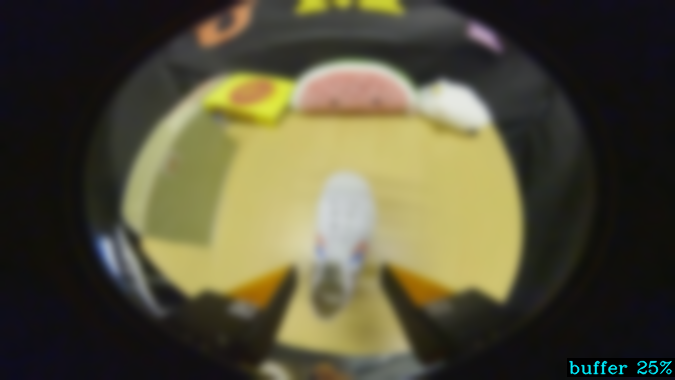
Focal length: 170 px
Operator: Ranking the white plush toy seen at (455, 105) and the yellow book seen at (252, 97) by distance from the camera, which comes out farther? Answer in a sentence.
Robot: The yellow book, it's more distant.
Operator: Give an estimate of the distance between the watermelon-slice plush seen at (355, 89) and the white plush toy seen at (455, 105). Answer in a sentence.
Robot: I get 8.8 inches.
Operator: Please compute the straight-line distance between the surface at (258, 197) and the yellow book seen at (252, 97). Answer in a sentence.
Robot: They're about 11.7 inches apart.
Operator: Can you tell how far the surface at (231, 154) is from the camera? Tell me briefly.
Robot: Estimated at 12.2 inches.
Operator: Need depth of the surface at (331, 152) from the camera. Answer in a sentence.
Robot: The depth is 12.4 inches.
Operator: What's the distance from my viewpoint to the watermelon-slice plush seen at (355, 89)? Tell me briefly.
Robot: Somewhere near 11.0 inches.
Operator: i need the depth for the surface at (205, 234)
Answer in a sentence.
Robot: It's 9.5 inches away.
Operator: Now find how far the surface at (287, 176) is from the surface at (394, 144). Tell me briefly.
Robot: approx 8.8 inches
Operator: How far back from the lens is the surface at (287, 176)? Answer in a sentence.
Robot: It's 11.8 inches away.
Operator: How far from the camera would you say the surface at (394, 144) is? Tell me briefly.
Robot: Approximately 12.7 inches.
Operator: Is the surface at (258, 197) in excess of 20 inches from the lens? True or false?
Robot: False
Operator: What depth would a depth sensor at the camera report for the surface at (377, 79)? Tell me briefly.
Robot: Depth: 10.3 inches.
